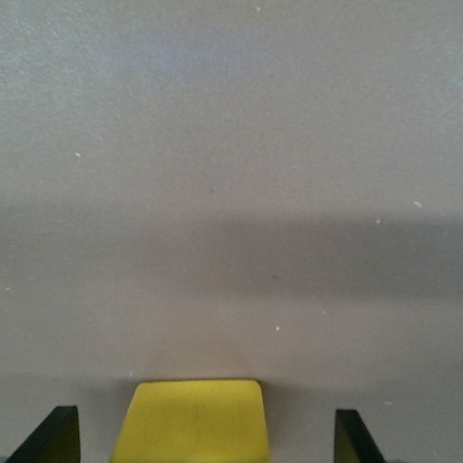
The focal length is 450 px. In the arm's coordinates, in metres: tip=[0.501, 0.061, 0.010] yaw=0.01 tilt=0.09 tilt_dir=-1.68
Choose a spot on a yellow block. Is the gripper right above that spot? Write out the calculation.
Yellow block: pixel (190, 458)
Where the gripper would land: (211, 420)
Error right in the picture ≈ -0.004 m
Error up in the picture ≈ 0.005 m, ignoring height (the point only appears below the landing spot because of the viewpoint)
Picture right, in the arm's axes = (cos(yaw), sin(yaw)) = (cos(0.01), sin(0.01)) = (1.000, 0.010)
Picture up, in the arm's axes = (-sin(yaw), cos(yaw)) = (-0.010, 1.000)
Move = error right × picture right + error up × picture up = -0.004 × (1.000, 0.010) + 0.005 × (-0.010, 1.000) = (-0.004, 0.005) m
New position = tip + move = (0.501, 0.061) + (-0.004, 0.005) = (0.497, 0.066) m
Length of the move = √((-0.004)² + 0.005²) = 0.006 m
Lined up (within 0.02 m)? 0.006 < 0.02, so yes
